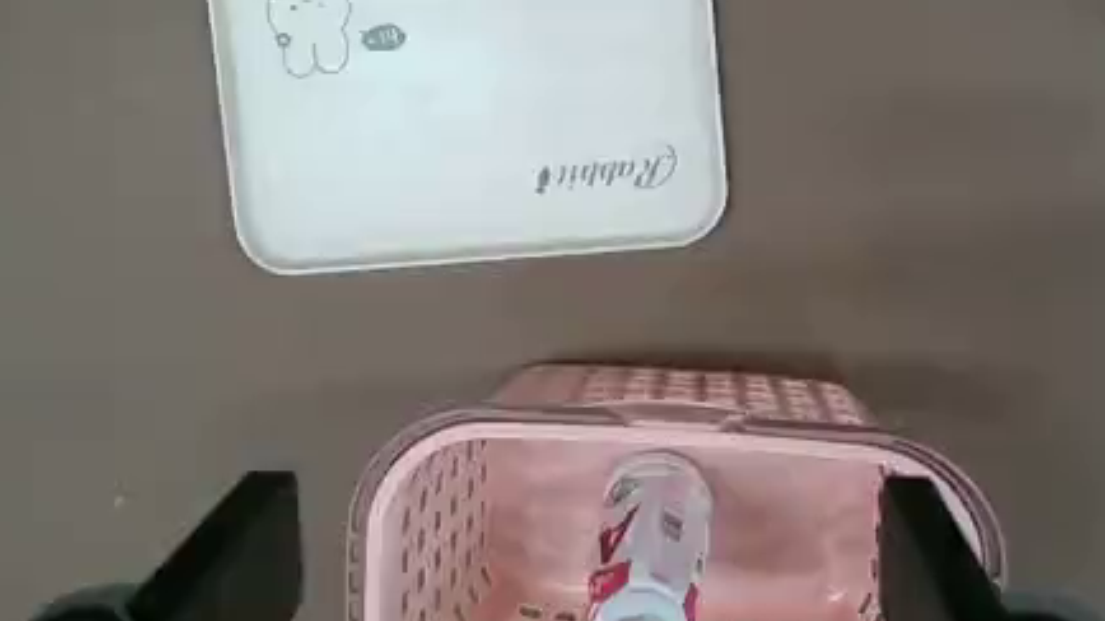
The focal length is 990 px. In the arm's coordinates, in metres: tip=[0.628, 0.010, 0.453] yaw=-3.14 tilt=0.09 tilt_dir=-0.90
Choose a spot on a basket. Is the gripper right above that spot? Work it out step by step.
Basket: at (441, 612)
Where the gripper would land: (688, 209)
Offset right in the image ≈ -0.132 m
Offset up in the image ≈ -0.215 m
Image right, in the arm's axes = (cos(yaw), sin(yaw)) = (cos(-3.14), sin(-3.14)) = (-1.000, -0.002)
Image up, in the arm's axes = (-sin(yaw), cos(yaw)) = (0.002, -1.000)
Move = offset right × image right + offset up × image up = -0.132 × (-1.000, -0.002) + (-0.215) × (0.002, -1.000) = (0.132, 0.215) m
Target = tip + move = (0.628, 0.010) + (0.132, 0.215) = (0.760, 0.225) m
Length of the move = √(0.132² + 0.215²) = 0.252 m
Lined up (within 0.02 m)? 0.252 ≥ 0.02, so no
